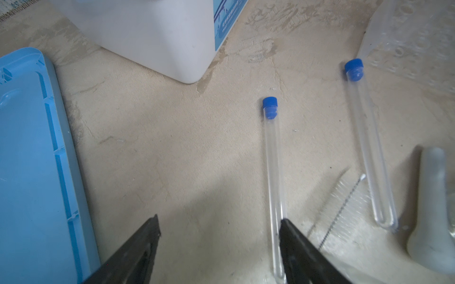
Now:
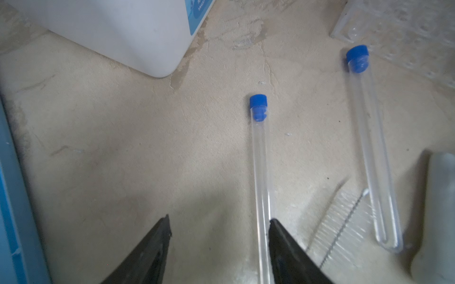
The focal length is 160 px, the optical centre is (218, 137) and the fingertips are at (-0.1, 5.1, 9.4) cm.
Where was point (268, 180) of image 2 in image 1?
[278, 168]
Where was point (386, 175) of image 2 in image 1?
[382, 165]
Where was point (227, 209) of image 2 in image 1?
[243, 190]
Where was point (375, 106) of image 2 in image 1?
[370, 108]
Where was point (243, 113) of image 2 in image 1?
[257, 113]
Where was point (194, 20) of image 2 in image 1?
[219, 39]
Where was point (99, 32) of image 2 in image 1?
[149, 47]
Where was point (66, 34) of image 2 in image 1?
[115, 49]
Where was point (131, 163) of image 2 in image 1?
[164, 151]
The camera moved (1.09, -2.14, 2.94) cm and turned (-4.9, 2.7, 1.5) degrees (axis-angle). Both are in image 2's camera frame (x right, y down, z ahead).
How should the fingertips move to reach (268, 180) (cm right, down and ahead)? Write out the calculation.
In image 1: (278, 168)
Lens distortion: small
With the camera's turn undone = (278, 168) rotated by (4.9, -2.7, -1.5) degrees = (269, 152)
Parallax in y = 152 - 180 = -28 px
Pixels from centre = 152 - 137 = 15 px
Depth = (focal length · move down - pixels from centre · move ahead) / parallax = (160 · (-2.14) - 15 · 2.94) / (-28) = (-342.4 - 44.1) / (-28) = -386.5 / (-28) = 13.8 cm
Right of the camera = (x - centre x) · depth / focal length = (268 - 218) · 13.8 / 160 = 4.3 cm
Down from the camera = (y - centre y) · depth / focal length = (180 - 137) · 13.8 / 160 = 3.7 cm
Offset = (right, down, depth) - fingertips = (4.3, 3.7, 13.8) - (-0.1, 5.1, 9.4) = (4.4, -1.4, 4.4) cm
Between the fingers? no
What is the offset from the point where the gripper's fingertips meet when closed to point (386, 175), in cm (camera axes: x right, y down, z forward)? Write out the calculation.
In image 1: (382, 165)
Lens distortion: small
With the camera's turn undone = (382, 165) rotated by (4.9, -2.7, -1.5) degrees = (366, 146)
Parallax in y = 146 - 175 = -29 px
Pixels from centre = 146 - 137 = 9 px
Depth = (focal length · move down - pixels from centre · move ahead) / parallax = (160 · (-2.14) - 9 · 2.94) / (-29) = (-342.4 - 26.46) / (-29) = -368.86 / (-29) = 12.7 cm
Right of the camera = (x - centre x) · depth / focal length = (386 - 218) · 12.7 / 160 = 13.3 cm
Down from the camera = (y - centre y) · depth / focal length = (175 - 137) · 12.7 / 160 = 3.0 cm
Offset = (right, down, depth) - fingertips = (13.3, 3.0, 12.7) - (-0.1, 5.1, 9.4) = (13.4, -2.1, 3.3) cm
Between the fingers? no
